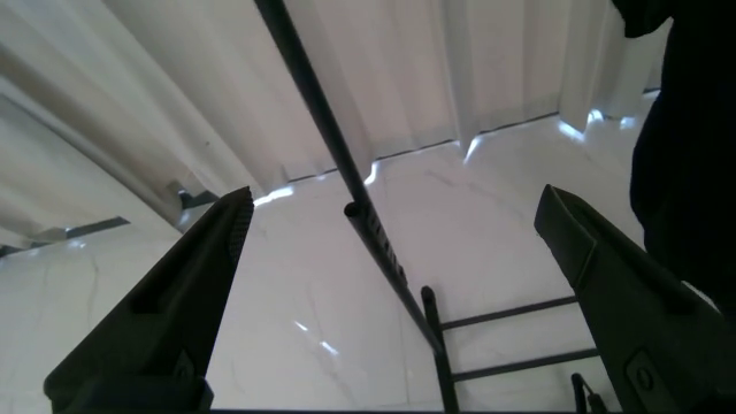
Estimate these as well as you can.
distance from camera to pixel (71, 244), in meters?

Roughly 1.775 meters.

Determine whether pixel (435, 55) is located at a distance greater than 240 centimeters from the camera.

Nope.

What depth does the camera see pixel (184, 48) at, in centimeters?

Roughly 106.7 centimeters.

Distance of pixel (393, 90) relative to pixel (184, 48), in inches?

Roughly 25.6 inches.

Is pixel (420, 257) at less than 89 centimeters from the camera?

Nope.

